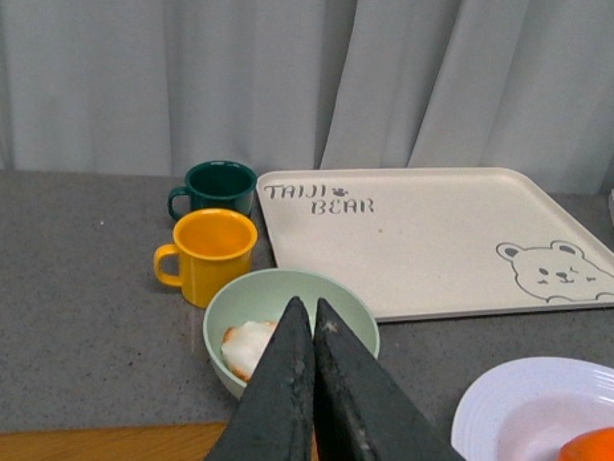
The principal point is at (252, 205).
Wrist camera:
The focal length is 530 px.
in camera coordinates (x right, y down, z forward), what is the position of the yellow mug? use inches.
(-1.4, 1.2, 20.1)
